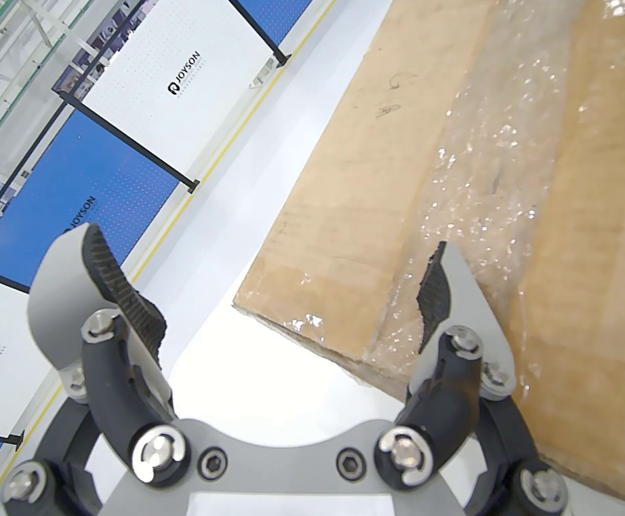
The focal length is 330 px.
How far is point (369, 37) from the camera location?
6.709 feet

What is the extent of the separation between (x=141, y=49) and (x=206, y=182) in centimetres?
109.6

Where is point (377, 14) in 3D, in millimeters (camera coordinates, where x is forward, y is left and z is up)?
(2121, -453, 1657)

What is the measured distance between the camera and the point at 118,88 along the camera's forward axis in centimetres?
221.3

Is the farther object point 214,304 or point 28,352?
point 28,352

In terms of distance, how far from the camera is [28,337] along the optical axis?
8.085 feet

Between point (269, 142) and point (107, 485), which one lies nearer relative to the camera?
point (107, 485)

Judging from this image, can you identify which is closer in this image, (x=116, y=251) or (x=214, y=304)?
(x=214, y=304)

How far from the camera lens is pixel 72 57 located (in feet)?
21.95

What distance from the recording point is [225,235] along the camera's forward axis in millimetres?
2024

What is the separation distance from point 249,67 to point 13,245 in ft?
7.82

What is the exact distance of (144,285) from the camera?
8.031 ft

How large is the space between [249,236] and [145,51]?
1.74 m

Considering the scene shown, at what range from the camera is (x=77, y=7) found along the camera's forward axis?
6.75 metres

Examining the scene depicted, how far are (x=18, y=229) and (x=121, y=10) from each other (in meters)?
8.98

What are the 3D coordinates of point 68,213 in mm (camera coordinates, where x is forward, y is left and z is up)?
(2330, 1906, 344)

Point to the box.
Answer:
(572,200)

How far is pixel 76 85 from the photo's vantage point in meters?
2.11
